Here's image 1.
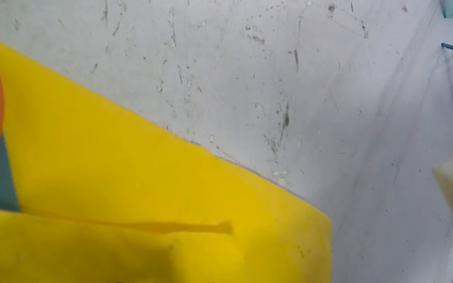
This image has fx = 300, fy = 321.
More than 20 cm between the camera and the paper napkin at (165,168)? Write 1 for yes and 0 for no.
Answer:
0
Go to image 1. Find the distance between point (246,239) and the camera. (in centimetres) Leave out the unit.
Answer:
13.3
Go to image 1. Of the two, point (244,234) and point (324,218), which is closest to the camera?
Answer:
point (244,234)
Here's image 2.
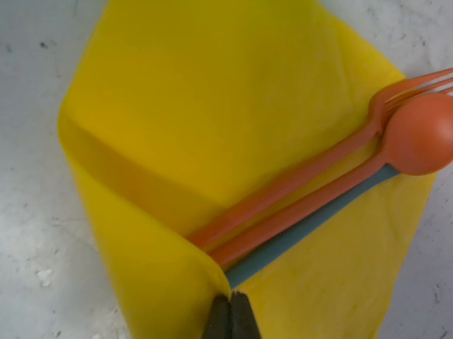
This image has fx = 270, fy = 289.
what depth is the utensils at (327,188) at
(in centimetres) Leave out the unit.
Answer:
13.7
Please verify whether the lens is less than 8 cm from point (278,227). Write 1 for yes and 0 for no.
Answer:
0
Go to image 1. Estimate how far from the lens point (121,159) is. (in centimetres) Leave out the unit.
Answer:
10.0
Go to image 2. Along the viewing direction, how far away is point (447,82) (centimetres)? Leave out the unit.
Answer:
16.1
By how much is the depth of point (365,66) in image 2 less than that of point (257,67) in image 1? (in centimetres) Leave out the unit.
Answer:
2.2
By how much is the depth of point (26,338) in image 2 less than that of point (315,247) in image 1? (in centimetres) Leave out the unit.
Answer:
6.0
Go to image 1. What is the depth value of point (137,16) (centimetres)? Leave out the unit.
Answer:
11.4
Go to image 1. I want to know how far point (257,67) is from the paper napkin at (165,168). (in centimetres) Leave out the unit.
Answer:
7.6
